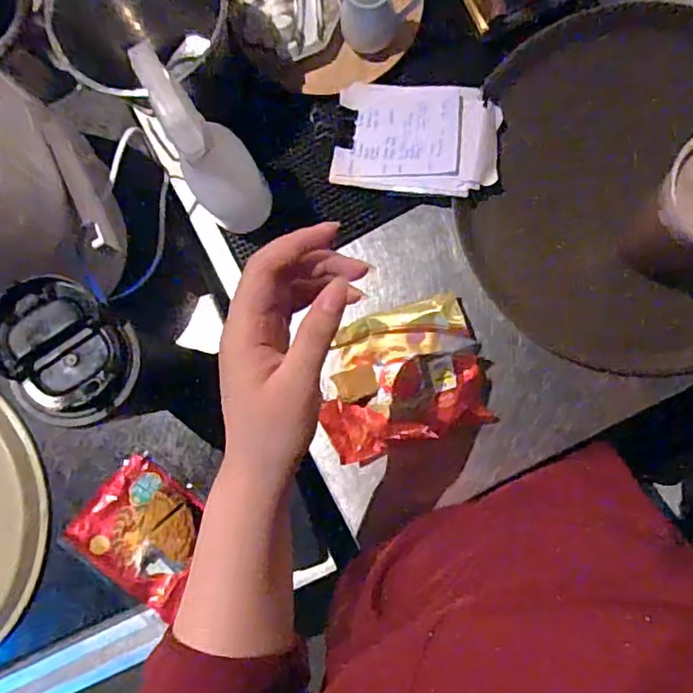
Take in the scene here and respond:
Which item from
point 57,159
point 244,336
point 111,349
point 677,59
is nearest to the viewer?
point 244,336

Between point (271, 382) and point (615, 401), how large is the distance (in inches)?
15.60

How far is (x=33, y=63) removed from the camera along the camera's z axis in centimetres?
66.0

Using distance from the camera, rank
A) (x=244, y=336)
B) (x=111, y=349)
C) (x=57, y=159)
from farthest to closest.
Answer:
1. (x=57, y=159)
2. (x=111, y=349)
3. (x=244, y=336)

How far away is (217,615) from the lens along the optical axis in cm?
33.4

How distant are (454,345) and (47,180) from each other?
0.388 meters

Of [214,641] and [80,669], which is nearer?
[214,641]

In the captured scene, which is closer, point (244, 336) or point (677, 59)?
point (244, 336)

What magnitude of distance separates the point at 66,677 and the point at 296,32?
27.11 inches

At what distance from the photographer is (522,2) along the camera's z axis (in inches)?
23.06

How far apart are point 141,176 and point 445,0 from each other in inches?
13.94

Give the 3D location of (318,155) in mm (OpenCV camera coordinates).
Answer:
(-28, -191, 586)

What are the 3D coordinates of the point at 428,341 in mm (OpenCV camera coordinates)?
(81, -5, 580)

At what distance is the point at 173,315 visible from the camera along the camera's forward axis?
635mm

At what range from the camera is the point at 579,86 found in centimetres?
58.4

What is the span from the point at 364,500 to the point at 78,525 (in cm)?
29.0

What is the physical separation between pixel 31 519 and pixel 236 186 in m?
0.403

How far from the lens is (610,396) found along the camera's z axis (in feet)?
1.856

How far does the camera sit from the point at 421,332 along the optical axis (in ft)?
1.917

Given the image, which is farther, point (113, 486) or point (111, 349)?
point (113, 486)

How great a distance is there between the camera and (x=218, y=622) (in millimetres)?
333

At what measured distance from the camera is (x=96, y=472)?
60.1 centimetres

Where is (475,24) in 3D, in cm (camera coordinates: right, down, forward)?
(12.9, -32.3, 58.6)
